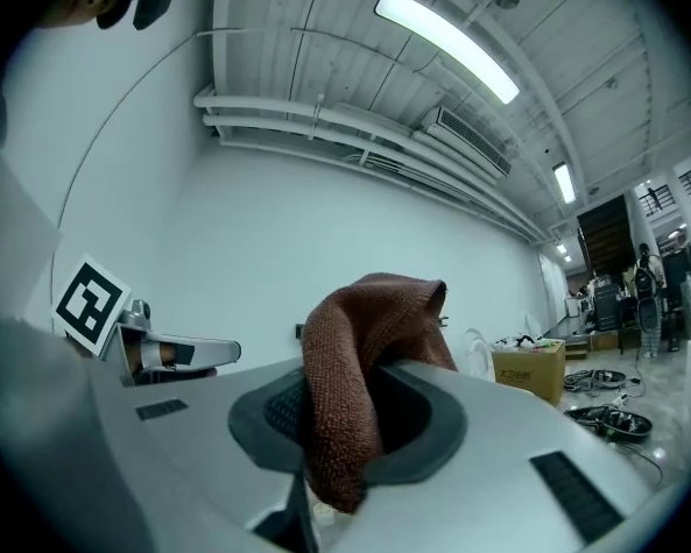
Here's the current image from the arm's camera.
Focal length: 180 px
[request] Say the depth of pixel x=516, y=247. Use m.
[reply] ~2.623 meters
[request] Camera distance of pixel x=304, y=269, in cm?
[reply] ~124.1 centimeters
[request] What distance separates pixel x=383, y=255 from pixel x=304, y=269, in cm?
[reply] ~68.2 centimeters
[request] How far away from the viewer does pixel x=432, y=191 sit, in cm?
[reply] ~185.4 centimeters
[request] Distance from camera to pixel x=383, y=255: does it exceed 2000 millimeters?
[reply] no
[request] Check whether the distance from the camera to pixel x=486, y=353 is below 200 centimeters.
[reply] yes
